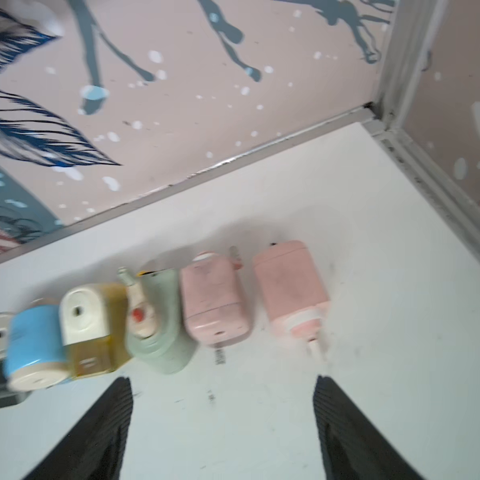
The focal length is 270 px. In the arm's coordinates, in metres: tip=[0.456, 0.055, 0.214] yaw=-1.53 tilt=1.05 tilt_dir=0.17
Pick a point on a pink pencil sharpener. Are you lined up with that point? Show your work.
Pink pencil sharpener: at (218, 324)
Spot straight below the gripper: (268, 412)
Offset right in the image ≈ -0.034 m
Offset up in the image ≈ 0.059 m
Image right, in the arm's axes = (cos(yaw), sin(yaw)) = (cos(-1.53), sin(-1.53)) = (0.041, -0.999)
Image up, in the arm's axes = (-sin(yaw), cos(yaw)) = (0.999, 0.041)
Move = offset right × image right + offset up × image up = -0.034 × (0.041, -0.999) + 0.059 × (0.999, 0.041) = (0.058, 0.036) m
New position = tip + move = (0.456, 0.055) + (0.058, 0.036) = (0.514, 0.091) m
Distance to move = √(0.058² + 0.036²) = 0.068 m
Lined up (within 0.02 m)? 0.068 ≥ 0.02, so no
